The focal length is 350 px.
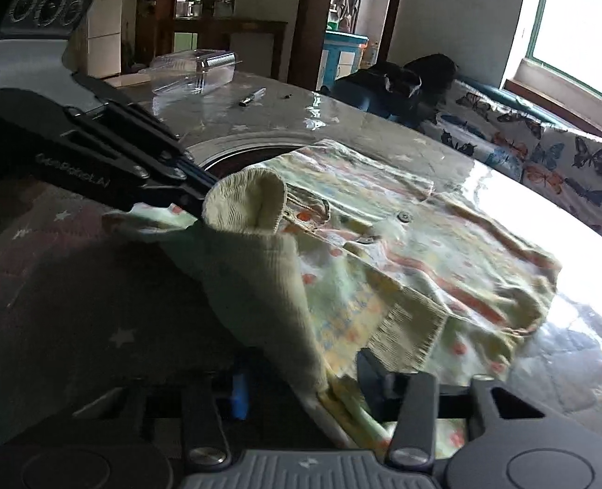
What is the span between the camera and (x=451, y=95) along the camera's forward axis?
168.0 centimetres

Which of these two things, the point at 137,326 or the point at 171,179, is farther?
the point at 137,326

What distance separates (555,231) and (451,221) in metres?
0.20

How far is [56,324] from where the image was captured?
0.18 m

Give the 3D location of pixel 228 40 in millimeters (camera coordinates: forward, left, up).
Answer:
(2757, 671, 1900)

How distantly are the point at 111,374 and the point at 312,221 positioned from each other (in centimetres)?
20.4

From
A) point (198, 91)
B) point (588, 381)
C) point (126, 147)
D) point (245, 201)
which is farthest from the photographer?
point (198, 91)

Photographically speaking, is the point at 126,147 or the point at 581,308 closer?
the point at 126,147

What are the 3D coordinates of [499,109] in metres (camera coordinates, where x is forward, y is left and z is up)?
(1.518, -1.043, 0.741)

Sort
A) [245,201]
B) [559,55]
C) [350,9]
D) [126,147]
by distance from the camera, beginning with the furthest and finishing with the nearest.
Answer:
[350,9], [559,55], [245,201], [126,147]

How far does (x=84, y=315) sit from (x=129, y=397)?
14.9cm

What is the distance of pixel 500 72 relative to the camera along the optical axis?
161.1 cm

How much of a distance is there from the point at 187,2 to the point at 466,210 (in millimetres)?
5071

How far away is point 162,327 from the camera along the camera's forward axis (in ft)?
0.64

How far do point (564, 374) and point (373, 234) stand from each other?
0.20 m

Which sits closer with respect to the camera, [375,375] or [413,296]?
[375,375]

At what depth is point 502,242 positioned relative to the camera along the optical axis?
1.050ft

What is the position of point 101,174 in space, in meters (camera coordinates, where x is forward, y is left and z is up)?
(0.126, 0.083, 0.031)

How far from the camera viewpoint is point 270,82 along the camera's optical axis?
29.02 inches

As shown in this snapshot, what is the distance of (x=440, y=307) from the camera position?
21.4 cm

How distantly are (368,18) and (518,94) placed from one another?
108.88 inches

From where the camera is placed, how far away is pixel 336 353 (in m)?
0.18

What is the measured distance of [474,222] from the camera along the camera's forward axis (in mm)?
344
